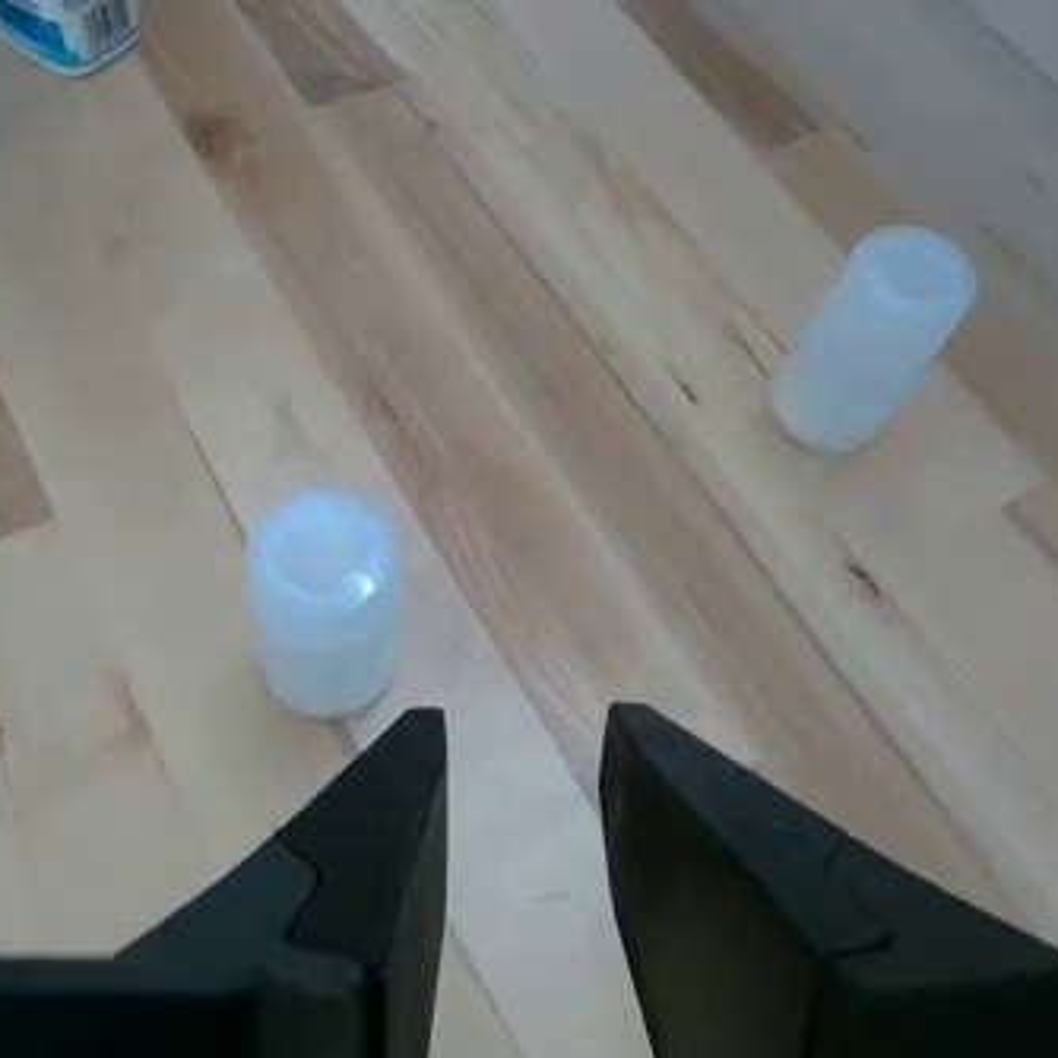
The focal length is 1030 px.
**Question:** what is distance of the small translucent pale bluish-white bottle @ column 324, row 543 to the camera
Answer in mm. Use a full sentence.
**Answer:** The camera is separated from the small translucent pale bluish-white bottle @ column 324, row 543 by 214 mm.

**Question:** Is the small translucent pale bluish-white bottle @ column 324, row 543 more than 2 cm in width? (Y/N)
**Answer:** Y

